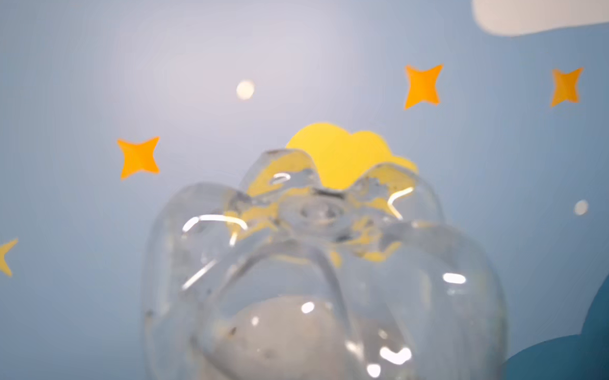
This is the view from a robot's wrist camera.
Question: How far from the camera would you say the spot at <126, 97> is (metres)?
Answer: 0.417 m

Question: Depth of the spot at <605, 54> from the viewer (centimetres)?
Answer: 56.8 cm

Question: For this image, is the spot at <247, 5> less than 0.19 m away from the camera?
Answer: No

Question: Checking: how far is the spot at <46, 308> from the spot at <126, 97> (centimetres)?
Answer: 25.7 cm

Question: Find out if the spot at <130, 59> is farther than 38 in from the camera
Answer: No

